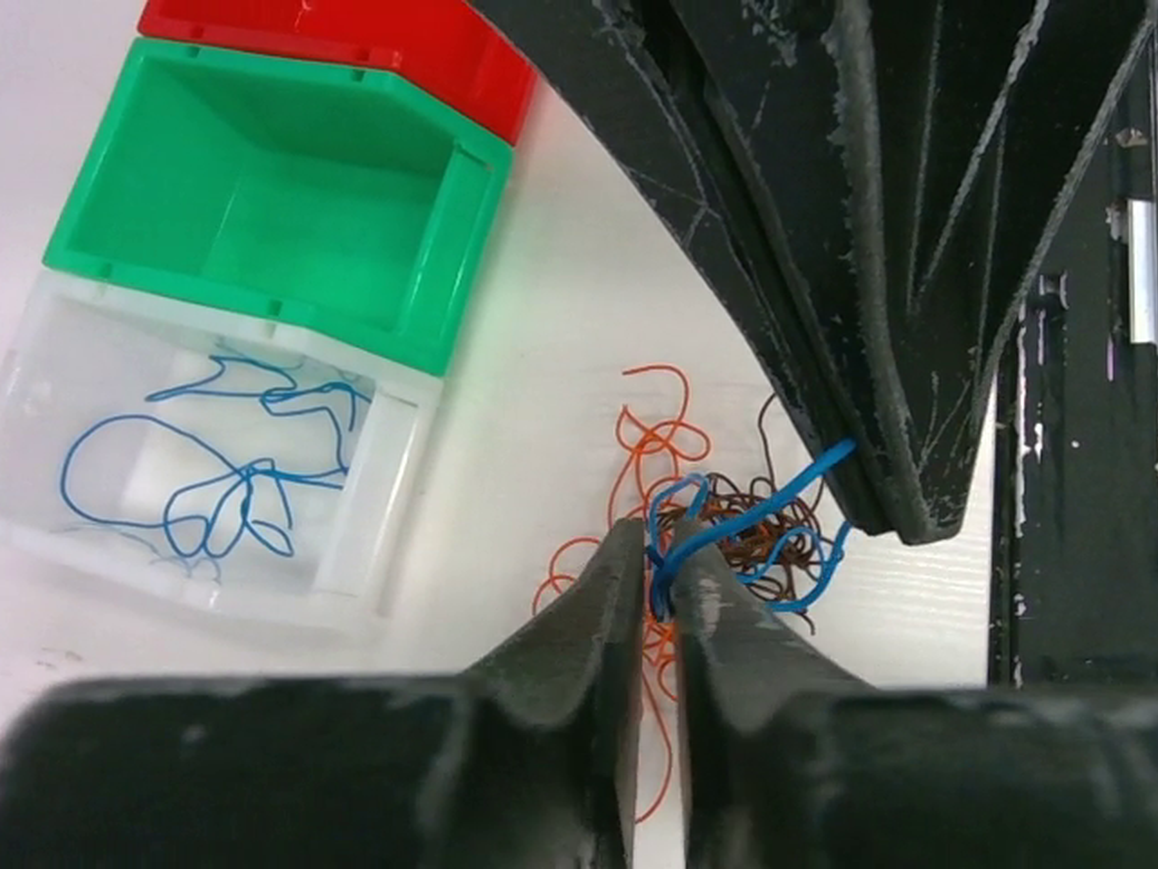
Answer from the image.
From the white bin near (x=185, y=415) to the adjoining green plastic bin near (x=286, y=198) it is 130 mm.
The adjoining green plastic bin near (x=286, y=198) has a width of 119 mm.
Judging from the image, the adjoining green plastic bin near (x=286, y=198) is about 184 mm long.
